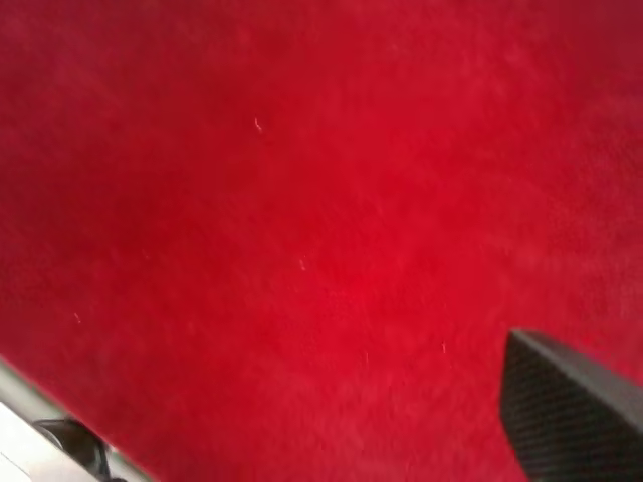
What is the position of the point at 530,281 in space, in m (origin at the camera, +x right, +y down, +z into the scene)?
(0.129, 0.018, 0.393)

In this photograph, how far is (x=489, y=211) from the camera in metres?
0.41

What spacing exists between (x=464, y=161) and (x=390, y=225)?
0.221ft

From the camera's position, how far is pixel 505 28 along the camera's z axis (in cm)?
44.0

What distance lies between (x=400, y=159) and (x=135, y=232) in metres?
0.18

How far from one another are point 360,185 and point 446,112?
0.259 ft

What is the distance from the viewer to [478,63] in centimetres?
43.2

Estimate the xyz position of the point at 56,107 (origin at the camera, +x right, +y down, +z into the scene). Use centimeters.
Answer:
(-18.4, -9.9, 42.3)

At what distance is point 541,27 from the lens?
1.441 feet

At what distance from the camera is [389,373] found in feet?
1.24

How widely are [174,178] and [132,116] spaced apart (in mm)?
53

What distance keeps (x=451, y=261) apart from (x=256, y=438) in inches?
6.44

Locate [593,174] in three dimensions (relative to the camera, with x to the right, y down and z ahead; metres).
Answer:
(0.176, -0.053, 0.411)

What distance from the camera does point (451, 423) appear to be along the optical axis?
1.215 feet

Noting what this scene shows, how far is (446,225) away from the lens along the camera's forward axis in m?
0.40

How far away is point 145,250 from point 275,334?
10.2 cm

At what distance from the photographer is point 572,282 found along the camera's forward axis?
39.2cm

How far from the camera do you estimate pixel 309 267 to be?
15.63 inches
